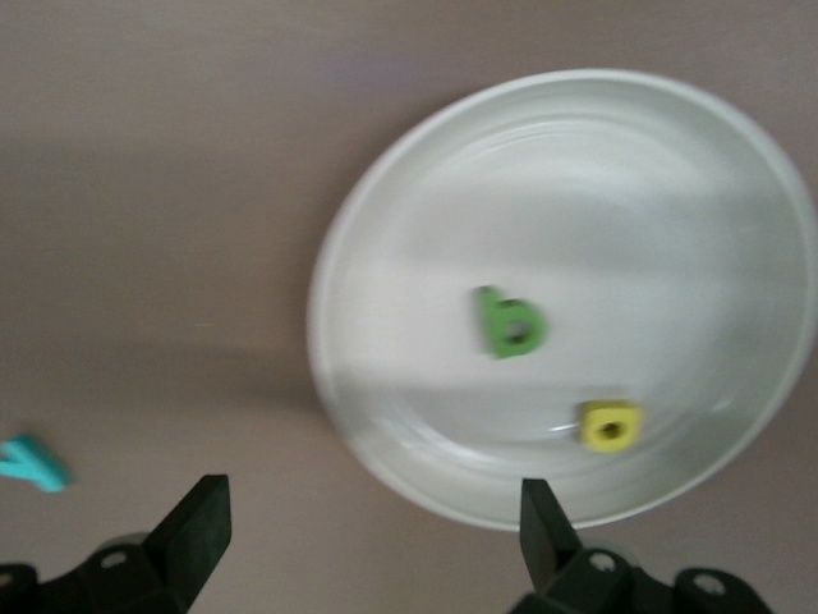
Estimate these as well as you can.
Question: Can you confirm the beige plate near (716, 166) lies to the right of the end effector? Write 1 for yes and 0 for no.
Answer: 1

Question: How far into the scene is the beige plate near (716, 166), counting from the camera? [centimetres] Tell me briefly.
Answer: Somewhere near 18.7 centimetres.

